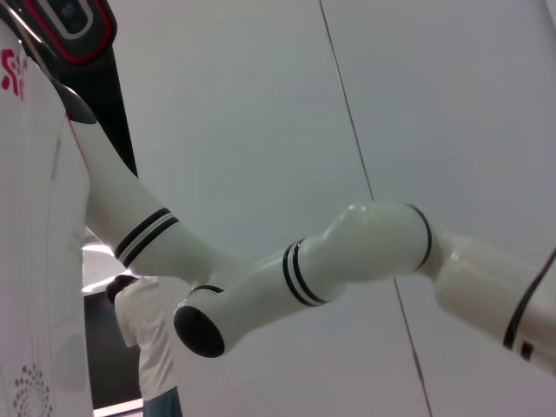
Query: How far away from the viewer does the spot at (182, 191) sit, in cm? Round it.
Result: approximately 96 centimetres
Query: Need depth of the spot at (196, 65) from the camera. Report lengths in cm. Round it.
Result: approximately 101 centimetres
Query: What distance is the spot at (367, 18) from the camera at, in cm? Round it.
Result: approximately 99 centimetres
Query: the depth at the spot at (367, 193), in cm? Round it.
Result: approximately 93 centimetres
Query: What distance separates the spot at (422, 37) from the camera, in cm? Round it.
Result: approximately 97 centimetres
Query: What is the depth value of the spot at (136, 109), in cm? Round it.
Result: approximately 101 centimetres
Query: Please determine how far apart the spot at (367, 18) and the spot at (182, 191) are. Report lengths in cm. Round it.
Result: approximately 47 centimetres
